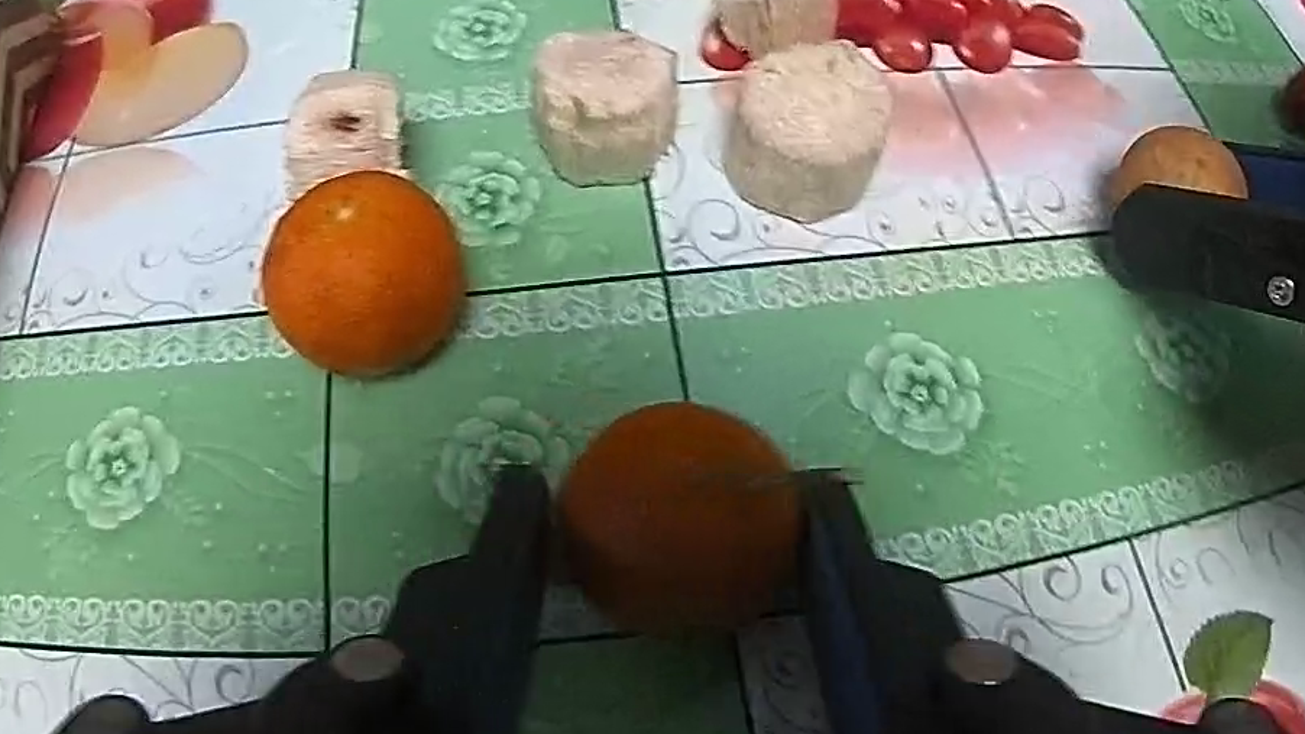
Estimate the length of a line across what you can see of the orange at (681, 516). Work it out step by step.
True span ≈ 3.1 cm
Endpoints: (681, 401), (681, 633)
Span in pixels = 633 - 401 = 232 px
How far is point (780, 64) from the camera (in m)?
0.158
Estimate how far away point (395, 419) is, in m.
0.136
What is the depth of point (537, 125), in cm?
16.3
